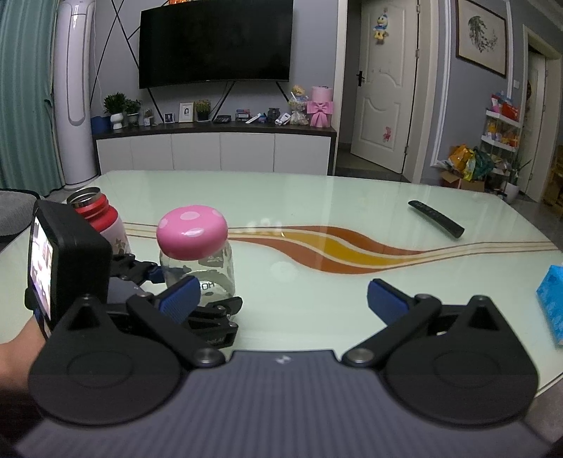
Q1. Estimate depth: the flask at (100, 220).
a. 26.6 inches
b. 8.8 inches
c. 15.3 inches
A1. b.

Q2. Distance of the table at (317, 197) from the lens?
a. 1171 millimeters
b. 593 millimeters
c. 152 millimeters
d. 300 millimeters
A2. b.

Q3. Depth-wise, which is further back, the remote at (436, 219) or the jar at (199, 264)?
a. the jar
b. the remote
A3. b.

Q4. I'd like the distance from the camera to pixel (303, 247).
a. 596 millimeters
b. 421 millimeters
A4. b.

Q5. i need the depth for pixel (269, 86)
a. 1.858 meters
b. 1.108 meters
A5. a.

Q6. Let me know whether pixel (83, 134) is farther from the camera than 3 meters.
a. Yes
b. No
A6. b.

